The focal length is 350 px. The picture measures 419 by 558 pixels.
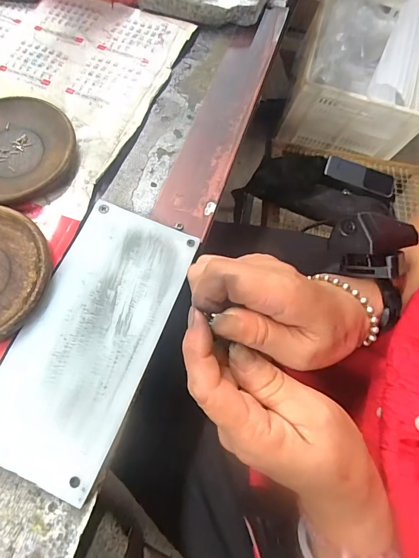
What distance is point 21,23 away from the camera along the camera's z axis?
338 mm

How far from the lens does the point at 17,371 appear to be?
0.749 ft

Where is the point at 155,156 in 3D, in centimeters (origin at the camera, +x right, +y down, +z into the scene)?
(-5.3, -11.6, 30.9)

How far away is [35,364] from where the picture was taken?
23.1 centimetres

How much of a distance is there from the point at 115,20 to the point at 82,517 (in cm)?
46.2

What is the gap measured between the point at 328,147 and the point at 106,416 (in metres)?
1.10

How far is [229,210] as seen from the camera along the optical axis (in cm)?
103.2

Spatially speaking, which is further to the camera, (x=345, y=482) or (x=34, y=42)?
(x=34, y=42)

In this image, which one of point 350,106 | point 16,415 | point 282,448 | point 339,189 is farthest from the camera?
point 350,106

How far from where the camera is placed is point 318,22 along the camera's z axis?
1.10m

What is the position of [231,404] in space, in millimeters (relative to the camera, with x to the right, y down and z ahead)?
(8, 64, 193)

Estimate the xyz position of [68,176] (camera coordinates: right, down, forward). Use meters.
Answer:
(-0.127, -0.091, 0.281)

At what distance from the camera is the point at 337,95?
0.94 metres

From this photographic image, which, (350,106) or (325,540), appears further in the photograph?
(350,106)

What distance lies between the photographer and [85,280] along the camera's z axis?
25.4 cm

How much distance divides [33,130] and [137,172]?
0.11m

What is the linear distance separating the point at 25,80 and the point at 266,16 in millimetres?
284

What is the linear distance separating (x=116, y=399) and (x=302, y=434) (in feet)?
0.38

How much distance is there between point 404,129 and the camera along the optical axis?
99.8 centimetres

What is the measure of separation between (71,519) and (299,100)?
1.08 m

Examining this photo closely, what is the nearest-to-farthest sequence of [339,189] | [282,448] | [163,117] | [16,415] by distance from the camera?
[282,448] < [16,415] < [163,117] < [339,189]

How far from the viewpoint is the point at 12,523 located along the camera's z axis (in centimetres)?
21.1

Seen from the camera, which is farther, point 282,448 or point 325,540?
point 325,540
